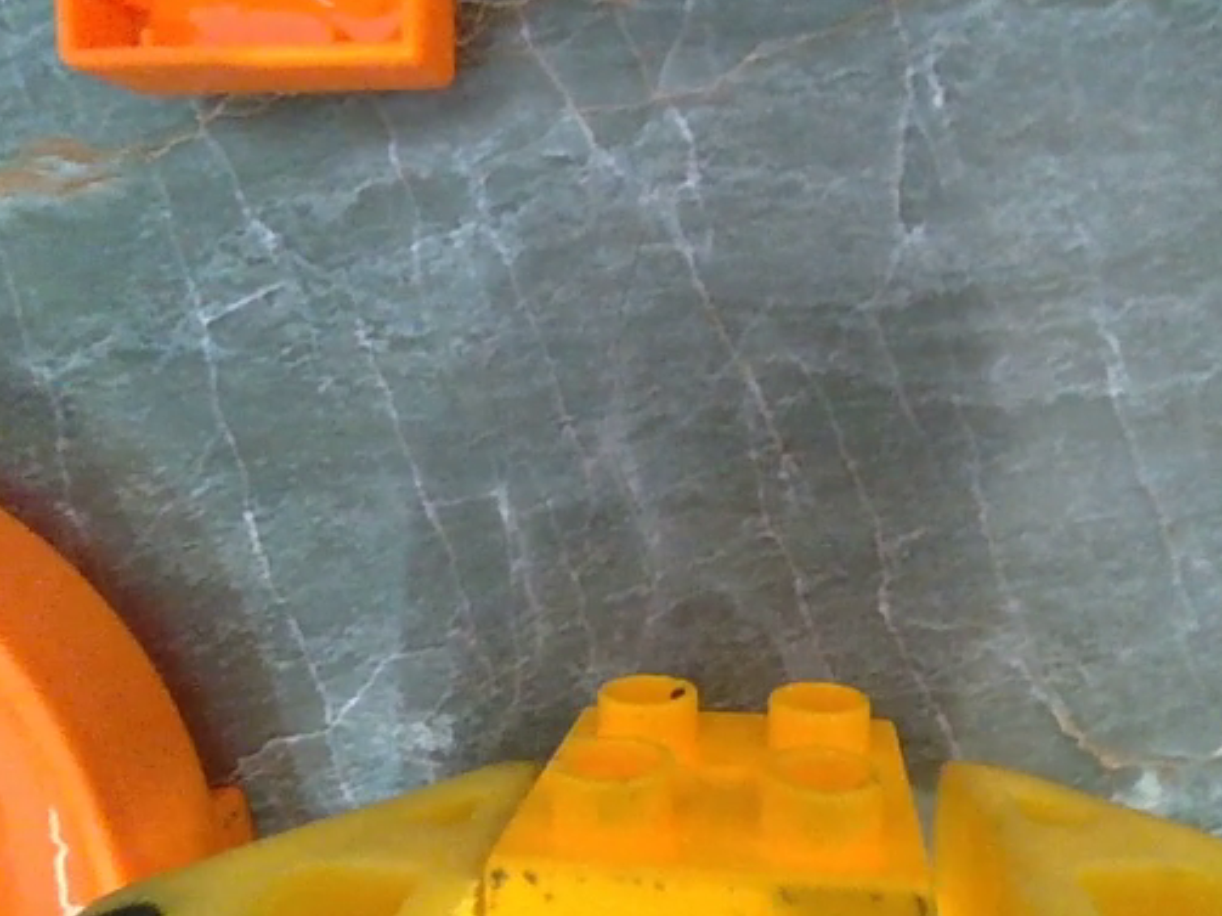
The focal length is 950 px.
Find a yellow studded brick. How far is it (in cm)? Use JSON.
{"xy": [710, 824], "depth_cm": 7.3}
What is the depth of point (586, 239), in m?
0.09
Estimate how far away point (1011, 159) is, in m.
0.09
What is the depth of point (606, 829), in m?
0.07
